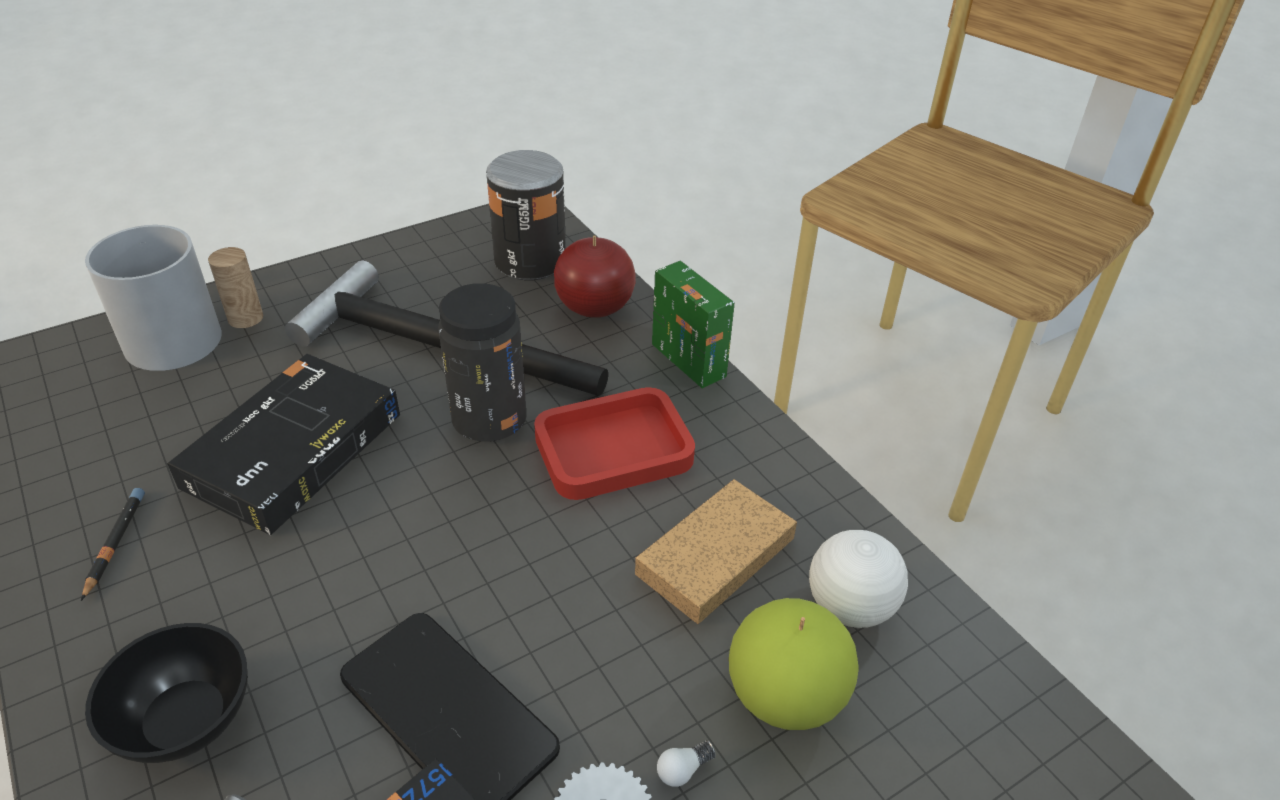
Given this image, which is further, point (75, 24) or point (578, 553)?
point (75, 24)

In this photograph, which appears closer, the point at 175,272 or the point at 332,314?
the point at 175,272

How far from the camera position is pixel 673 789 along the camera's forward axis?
59.3 centimetres

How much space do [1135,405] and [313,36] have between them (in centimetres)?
266.2

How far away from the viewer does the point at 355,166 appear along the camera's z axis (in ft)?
8.32

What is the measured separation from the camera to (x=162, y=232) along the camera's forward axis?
0.87m

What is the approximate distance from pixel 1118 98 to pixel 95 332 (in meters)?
1.62

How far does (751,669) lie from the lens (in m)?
0.59

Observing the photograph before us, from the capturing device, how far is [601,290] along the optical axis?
2.938 feet

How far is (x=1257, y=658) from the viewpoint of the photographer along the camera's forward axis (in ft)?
4.87

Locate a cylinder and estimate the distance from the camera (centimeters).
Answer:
[236, 287], 88.7 centimeters

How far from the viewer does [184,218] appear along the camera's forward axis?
233.0 centimetres

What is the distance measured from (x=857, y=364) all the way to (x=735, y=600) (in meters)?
1.36

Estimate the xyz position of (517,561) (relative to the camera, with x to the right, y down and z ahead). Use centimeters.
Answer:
(-9.1, 11.9, 72.0)

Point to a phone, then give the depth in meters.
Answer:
(450,709), 0.620 meters

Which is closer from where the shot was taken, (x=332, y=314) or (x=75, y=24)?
(x=332, y=314)

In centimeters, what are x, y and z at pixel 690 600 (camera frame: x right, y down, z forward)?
(3.5, 13.9, 67.3)

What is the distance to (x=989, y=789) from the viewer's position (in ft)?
1.96

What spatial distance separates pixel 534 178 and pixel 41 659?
556 millimetres
